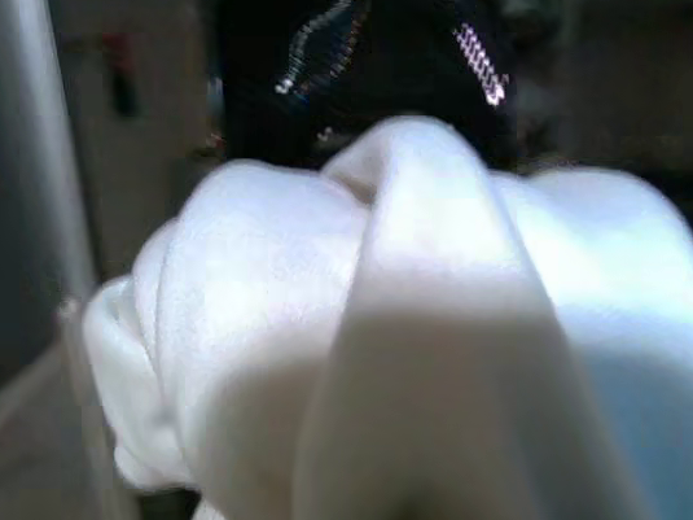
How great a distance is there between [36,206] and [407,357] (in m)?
0.336

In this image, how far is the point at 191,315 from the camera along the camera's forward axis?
70 mm

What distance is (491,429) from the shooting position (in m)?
0.078

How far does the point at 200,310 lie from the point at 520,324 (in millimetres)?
45

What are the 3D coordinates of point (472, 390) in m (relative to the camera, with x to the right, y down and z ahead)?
(0.019, 0.020, 0.079)

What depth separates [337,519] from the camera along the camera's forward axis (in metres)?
0.082

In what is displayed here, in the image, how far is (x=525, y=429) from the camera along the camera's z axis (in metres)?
0.078

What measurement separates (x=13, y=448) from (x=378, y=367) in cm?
29.8

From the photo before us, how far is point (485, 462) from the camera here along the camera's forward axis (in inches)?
3.11

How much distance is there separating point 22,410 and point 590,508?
323 millimetres

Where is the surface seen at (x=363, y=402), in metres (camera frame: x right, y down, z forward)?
(0.003, 0.022, 0.080)

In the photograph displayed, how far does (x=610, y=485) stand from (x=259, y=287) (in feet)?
0.192

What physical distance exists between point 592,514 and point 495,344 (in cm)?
2.9

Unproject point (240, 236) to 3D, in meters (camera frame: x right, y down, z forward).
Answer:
(-0.015, -0.003, 0.073)

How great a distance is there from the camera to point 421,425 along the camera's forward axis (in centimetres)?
8.0

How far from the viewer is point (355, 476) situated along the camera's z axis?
81 millimetres

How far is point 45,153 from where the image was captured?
0.339 meters

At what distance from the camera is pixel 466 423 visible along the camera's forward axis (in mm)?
79
